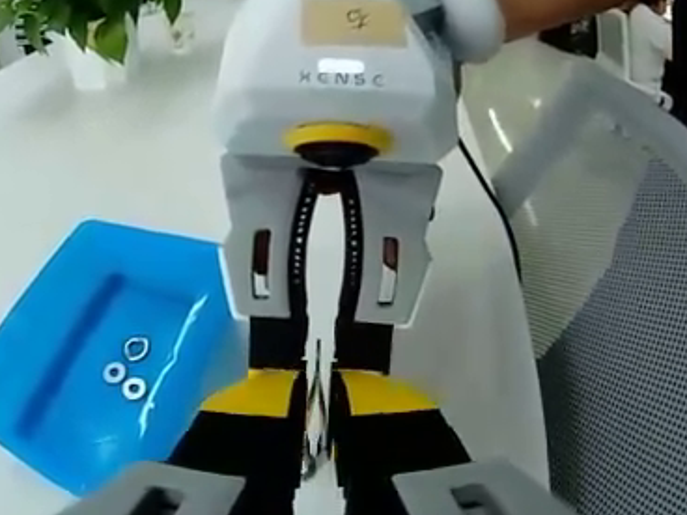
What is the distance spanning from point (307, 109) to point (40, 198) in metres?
0.403

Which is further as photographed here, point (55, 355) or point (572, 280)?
point (572, 280)

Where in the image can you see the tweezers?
(312, 446)

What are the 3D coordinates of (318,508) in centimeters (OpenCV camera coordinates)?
(-1.0, 13.3, 17.7)

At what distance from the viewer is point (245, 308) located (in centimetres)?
15.0

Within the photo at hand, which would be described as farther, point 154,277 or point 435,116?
point 154,277

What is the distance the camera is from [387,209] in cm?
14.8

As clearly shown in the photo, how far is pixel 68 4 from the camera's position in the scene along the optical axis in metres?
0.372

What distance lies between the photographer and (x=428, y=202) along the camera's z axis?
0.149 meters

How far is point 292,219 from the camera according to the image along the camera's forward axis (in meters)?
0.149

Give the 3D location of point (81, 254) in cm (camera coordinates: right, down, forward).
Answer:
(-18.4, 0.5, 23.5)

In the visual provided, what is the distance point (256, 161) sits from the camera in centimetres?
14.2

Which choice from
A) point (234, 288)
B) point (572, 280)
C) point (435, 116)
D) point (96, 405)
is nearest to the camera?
point (435, 116)

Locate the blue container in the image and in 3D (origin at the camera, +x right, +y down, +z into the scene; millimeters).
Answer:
(58, 325), at (-190, 55, 216)

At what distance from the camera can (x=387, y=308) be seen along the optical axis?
0.151m

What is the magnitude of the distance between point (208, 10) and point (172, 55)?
21.96 inches

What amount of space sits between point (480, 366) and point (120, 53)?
60.5cm

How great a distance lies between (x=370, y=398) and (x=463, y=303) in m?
0.201

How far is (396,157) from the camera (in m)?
0.107
